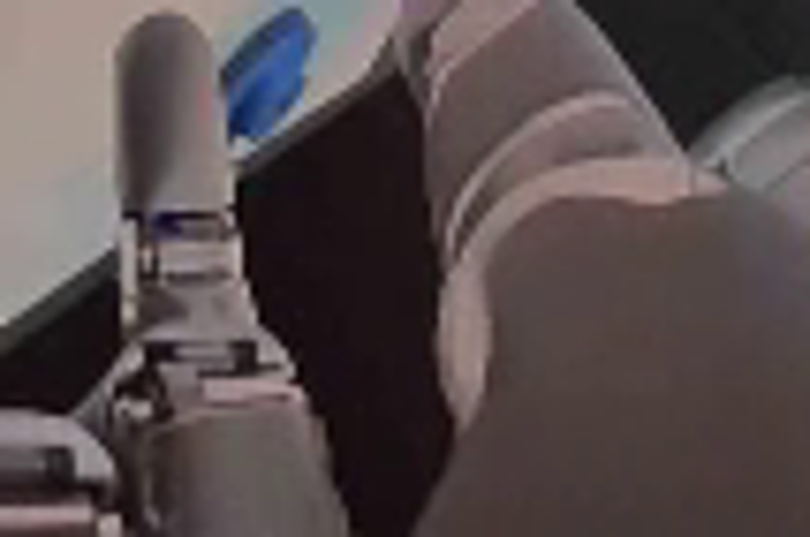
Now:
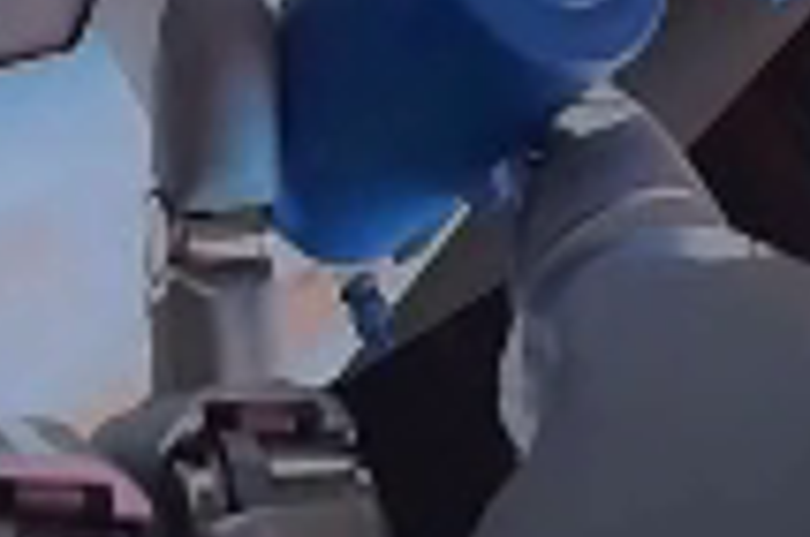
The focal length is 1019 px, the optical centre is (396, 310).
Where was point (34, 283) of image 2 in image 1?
out of view
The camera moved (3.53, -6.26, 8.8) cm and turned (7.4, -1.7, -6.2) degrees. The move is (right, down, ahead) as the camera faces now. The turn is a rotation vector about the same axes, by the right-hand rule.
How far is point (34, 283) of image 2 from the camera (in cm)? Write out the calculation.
Same point in image 1: out of view, so can't triangulate
Estimated depth: about 20.3 cm
